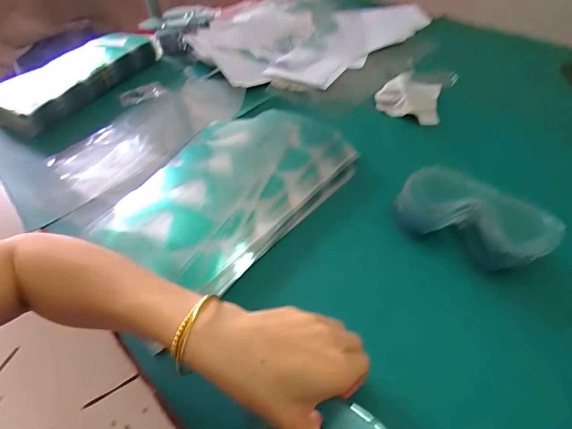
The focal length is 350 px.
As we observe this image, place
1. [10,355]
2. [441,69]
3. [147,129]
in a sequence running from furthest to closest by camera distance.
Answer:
[10,355] → [441,69] → [147,129]

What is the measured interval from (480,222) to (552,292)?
0.160m

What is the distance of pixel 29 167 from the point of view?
518 mm

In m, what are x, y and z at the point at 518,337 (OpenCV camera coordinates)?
(0.282, 0.150, 0.428)

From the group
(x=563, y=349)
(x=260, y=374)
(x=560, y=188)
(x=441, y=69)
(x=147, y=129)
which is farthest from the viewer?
(x=560, y=188)

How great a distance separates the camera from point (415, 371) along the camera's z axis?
17.40 inches

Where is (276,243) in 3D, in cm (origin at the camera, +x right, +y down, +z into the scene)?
(-1.1, 3.4, 40.3)

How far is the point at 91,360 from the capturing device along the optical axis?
1020 millimetres

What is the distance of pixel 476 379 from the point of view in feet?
1.412

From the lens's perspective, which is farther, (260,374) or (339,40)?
(339,40)

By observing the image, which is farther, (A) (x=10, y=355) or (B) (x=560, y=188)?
(A) (x=10, y=355)

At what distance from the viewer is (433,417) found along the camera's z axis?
1.395 ft

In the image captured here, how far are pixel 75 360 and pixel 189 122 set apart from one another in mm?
850

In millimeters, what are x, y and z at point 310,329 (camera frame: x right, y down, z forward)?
(18, 85, 258)

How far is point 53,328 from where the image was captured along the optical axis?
104.4 cm

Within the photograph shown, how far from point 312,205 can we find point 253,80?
338 millimetres

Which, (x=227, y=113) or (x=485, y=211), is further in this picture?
(x=227, y=113)

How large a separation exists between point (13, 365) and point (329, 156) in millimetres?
1118

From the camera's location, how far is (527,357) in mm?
420

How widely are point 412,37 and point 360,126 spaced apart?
360 millimetres

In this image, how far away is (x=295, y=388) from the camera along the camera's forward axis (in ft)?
0.777

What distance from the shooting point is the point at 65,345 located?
103.6 centimetres

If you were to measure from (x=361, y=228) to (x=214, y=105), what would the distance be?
346 millimetres
